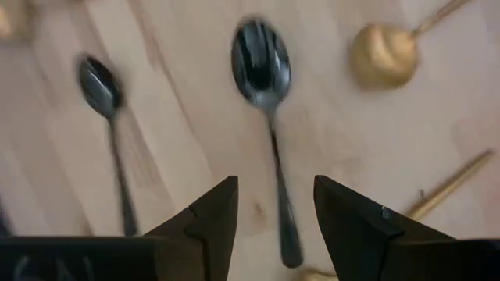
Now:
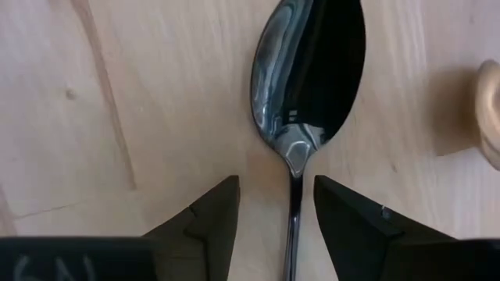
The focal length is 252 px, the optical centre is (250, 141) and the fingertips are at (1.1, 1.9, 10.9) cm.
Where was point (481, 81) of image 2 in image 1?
[370, 36]
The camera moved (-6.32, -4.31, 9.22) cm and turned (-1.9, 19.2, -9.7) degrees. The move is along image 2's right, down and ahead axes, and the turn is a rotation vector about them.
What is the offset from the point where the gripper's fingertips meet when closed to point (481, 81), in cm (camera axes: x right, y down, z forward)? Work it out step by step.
Match in image 1: (370, 36)
Lens distortion: small
Corrected for the turn = (370, 36) rotated by (1.9, -19.2, 9.7) degrees = (293, 50)
Disparity in x = 293 − 481 = -188 px
Pixels from centre = 293 − 250 = 43 px
Depth = (focal length × move right − pixels from centre × move ahead) ÷ disparity = (252 × (-6.32) − 43 × 9.22) ÷ (-188) = (-1592.64 − 396.46) ÷ (-188) = -1989.1 ÷ (-188) = 10.6 cm
Right of the camera ≈ 9.9 cm
Down from the camera ≈ -2.6 cm
Offset = (right, down, depth) − fingertips = (9.9, -2.6, 10.6) − (1.1, 1.9, 10.9) = (8.8, -4.5, -0.3) cm
Between the fingers? no
